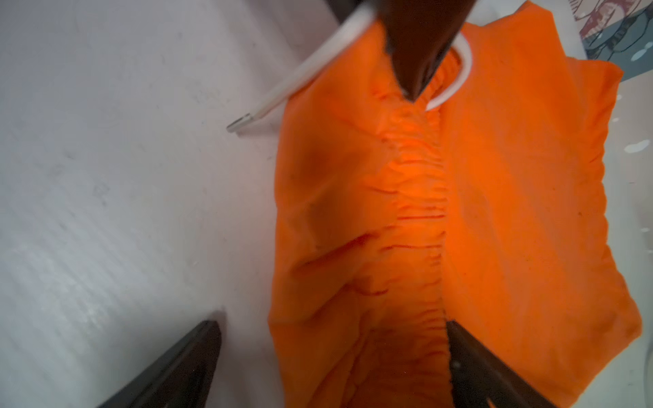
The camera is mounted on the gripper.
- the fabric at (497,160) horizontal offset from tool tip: right by 139 millimetres
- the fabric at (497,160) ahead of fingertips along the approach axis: 121 millimetres
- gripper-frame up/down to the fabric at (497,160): up by 32 millimetres
